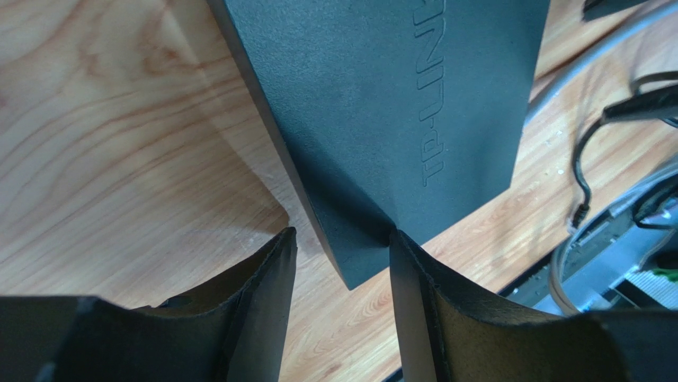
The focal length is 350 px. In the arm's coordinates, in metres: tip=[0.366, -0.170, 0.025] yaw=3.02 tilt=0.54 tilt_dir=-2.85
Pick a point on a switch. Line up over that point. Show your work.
Switch: at (382, 120)
Going straight down, the gripper lands at: (342, 238)
Error right in the picture ≈ 0.008 m
Error up in the picture ≈ 0.058 m
Picture right, in the arm's axes = (cos(yaw), sin(yaw)) = (cos(3.02), sin(3.02)) = (-0.993, 0.121)
Picture up, in the arm's axes = (-sin(yaw), cos(yaw)) = (-0.121, -0.993)
Move = error right × picture right + error up × picture up = 0.008 × (-0.993, 0.121) + 0.058 × (-0.121, -0.993) = (-0.015, -0.057) m
New position = tip + move = (0.366, -0.170) + (-0.015, -0.057) = (0.351, -0.227) m
Distance to move = √((-0.015)² + (-0.057)²) = 0.059 m
Lined up before moving (within 0.02 m)? 0.059 ≥ 0.02, so no
